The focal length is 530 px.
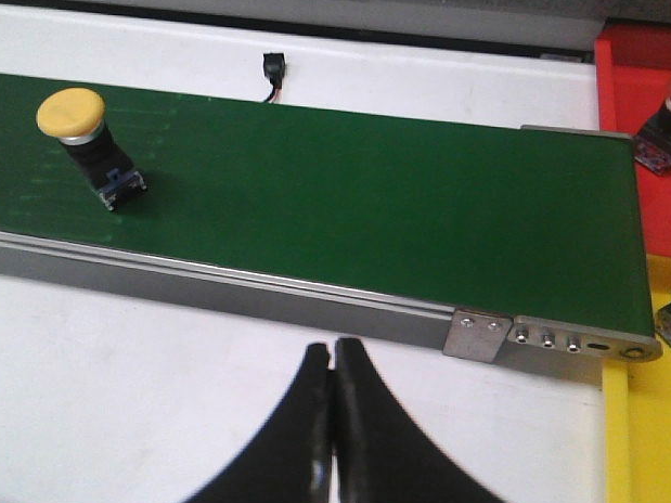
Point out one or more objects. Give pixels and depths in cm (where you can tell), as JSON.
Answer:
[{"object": "belt", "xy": [368, 196], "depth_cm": 35.8}, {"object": "black cable plug", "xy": [275, 68]}, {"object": "yellow tray", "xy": [617, 434], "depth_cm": 31.3}, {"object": "yellow button", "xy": [71, 111], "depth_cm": 30.2}, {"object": "red tray", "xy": [622, 65], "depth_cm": 50.6}]

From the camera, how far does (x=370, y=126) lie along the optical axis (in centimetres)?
39.1

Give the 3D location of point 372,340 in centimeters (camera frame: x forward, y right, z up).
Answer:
(37.9, 2.6, -6.3)

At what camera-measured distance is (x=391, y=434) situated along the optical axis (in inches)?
3.05

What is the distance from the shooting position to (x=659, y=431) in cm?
33.6

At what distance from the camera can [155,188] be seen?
1.214ft

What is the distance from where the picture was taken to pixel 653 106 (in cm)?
47.7

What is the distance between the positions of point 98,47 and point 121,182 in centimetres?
30.0

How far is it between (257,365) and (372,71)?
1.025 ft

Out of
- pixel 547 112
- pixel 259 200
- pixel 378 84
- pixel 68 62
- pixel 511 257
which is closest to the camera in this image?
pixel 511 257

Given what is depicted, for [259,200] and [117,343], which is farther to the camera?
[117,343]

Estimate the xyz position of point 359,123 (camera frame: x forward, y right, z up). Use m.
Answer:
(0.393, 0.018, 0.095)

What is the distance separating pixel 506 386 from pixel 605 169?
0.159 meters

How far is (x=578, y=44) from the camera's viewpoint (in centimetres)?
50.7

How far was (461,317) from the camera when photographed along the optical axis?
31.7 centimetres

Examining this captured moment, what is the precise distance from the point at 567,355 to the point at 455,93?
0.853ft

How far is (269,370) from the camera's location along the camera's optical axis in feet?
1.218

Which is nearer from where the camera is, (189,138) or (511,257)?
(511,257)
